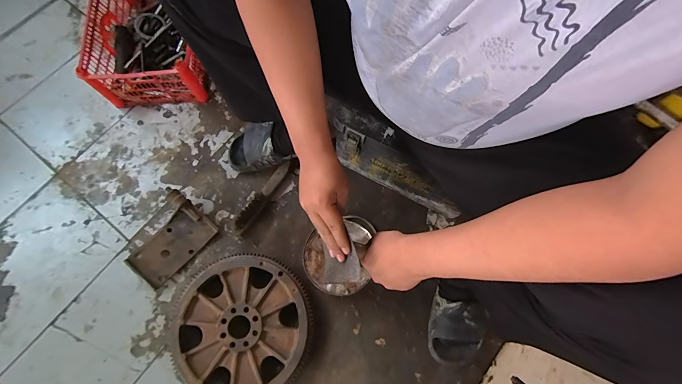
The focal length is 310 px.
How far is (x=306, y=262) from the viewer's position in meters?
0.64

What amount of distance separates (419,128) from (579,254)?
8.69 inches

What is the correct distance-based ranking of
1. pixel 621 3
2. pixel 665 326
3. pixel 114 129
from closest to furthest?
pixel 621 3 < pixel 665 326 < pixel 114 129

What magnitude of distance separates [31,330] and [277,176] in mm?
639

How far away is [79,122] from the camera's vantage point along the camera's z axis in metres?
0.85

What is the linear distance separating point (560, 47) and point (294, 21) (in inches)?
11.96

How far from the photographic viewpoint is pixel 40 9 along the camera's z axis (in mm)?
924

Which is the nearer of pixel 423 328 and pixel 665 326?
pixel 665 326

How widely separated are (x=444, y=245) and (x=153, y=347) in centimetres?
69.4

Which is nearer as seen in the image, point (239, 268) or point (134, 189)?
point (239, 268)

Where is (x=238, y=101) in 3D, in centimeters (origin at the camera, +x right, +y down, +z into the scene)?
(-19.6, -17.2, 58.7)

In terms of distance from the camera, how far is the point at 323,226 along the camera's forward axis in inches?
18.26

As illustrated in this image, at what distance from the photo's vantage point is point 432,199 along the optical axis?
743 mm

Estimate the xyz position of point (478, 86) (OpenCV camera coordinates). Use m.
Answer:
(0.120, -0.092, 0.269)

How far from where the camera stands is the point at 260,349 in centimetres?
66.7

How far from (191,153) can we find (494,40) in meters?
0.81

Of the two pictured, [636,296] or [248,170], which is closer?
[636,296]

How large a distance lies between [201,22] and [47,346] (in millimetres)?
770

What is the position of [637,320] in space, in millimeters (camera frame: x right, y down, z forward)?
(264, 114, 274)

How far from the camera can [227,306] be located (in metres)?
0.69

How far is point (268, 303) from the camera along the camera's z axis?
0.70 metres

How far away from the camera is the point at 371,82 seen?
40.7 centimetres

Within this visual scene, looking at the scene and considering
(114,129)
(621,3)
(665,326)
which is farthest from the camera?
(114,129)
